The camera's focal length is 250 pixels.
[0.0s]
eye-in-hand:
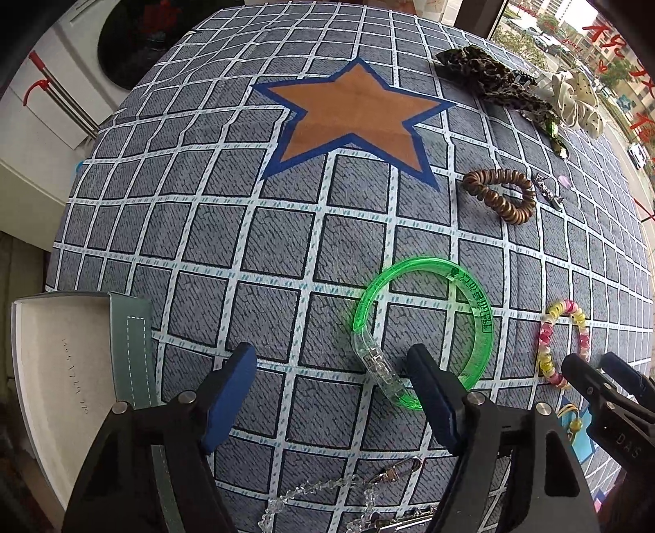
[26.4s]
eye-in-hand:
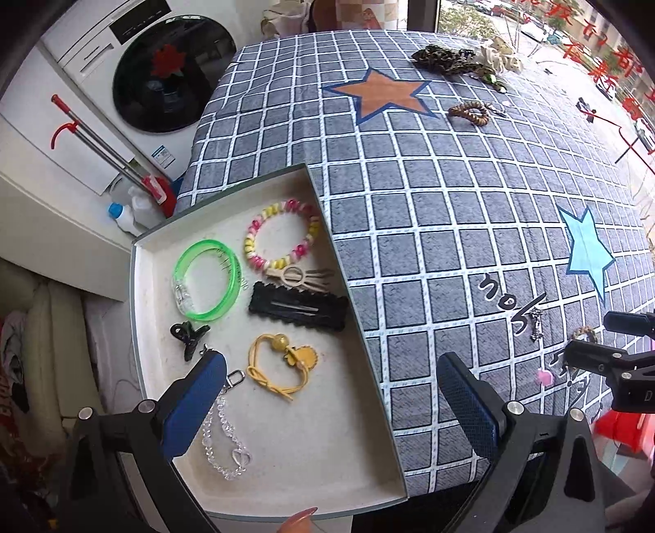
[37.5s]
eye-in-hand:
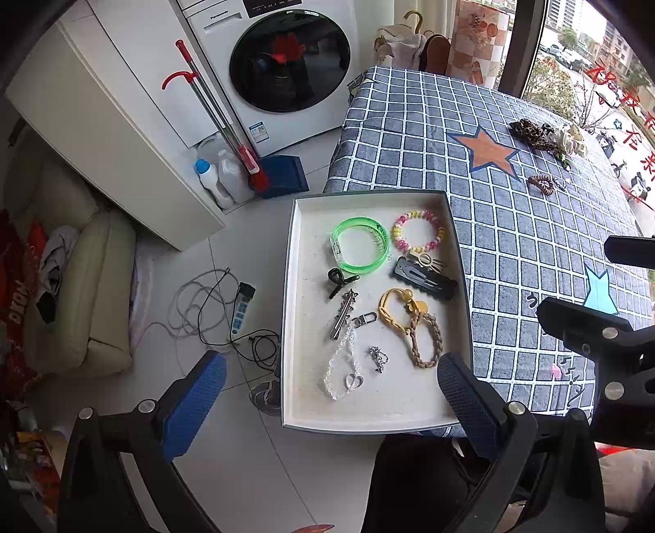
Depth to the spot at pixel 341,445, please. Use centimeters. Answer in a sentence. The camera is 72.9 cm from the spot at pixel 341,445.
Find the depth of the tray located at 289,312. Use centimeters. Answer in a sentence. It's about 29.9 cm away.
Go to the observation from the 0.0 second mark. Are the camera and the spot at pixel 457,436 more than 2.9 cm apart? yes
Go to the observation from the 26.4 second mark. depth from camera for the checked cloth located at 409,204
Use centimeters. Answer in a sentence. That's 22.5 cm.
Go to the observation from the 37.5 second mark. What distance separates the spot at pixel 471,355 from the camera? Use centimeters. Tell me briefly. Maybe 23.8 cm.
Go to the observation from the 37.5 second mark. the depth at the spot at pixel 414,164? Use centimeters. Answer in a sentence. Its depth is about 37.2 cm.
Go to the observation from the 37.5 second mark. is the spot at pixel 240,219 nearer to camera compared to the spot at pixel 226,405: no
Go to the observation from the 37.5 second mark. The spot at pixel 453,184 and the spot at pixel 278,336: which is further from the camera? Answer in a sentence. That's the spot at pixel 278,336.
